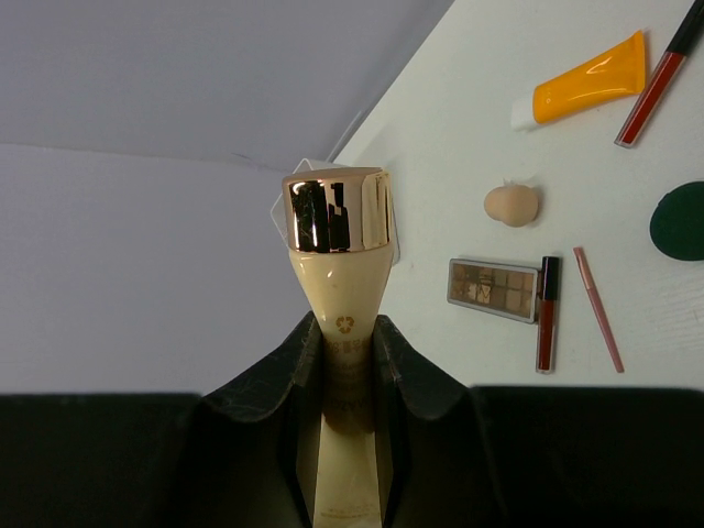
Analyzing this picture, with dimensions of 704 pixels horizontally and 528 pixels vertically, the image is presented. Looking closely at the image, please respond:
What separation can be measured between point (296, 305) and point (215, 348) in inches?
6.78

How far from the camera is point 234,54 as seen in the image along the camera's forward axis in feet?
1.989

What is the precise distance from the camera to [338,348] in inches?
4.78

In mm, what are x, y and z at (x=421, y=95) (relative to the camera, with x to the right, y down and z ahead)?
(99, -224, 580)

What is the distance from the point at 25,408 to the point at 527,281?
1.362 ft

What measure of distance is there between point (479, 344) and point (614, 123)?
246 millimetres

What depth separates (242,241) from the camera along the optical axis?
0.840 meters

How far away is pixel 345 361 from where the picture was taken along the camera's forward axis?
0.122 metres

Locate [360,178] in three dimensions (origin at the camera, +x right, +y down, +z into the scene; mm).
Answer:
(3, -22, 116)

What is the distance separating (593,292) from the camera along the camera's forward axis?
34.4 cm

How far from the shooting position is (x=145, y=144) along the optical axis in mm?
780

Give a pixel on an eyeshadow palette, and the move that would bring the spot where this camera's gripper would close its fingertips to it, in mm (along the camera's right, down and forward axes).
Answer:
[495, 288], offset (150, 6, 290)

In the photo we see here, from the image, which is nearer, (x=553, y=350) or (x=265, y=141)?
(x=553, y=350)

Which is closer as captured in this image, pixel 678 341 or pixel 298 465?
pixel 298 465

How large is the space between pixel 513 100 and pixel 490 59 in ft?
0.214

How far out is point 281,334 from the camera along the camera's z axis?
32.12 inches

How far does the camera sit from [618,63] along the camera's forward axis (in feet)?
1.055

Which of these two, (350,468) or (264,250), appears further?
(264,250)
